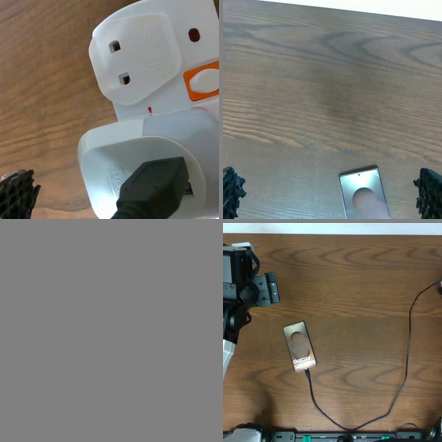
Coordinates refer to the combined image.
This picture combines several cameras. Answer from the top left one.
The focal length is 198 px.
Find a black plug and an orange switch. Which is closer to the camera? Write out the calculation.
Black plug: pixel (156, 182), depth ~ 5.5 cm
Orange switch: pixel (207, 80), depth ~ 9.6 cm
Compare the depths: 5.5 < 9.6
Answer: black plug
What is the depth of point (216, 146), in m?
0.071
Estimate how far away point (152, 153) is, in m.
0.074
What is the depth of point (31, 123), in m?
0.178
